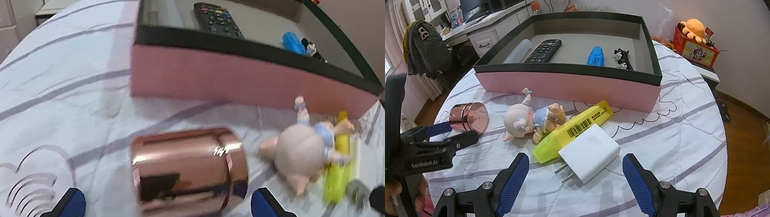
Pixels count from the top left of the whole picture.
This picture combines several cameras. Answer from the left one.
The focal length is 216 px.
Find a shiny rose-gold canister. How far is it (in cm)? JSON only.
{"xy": [189, 176], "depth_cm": 8.9}
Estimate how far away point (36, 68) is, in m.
0.157
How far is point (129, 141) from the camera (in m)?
0.136
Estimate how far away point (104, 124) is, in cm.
13.9
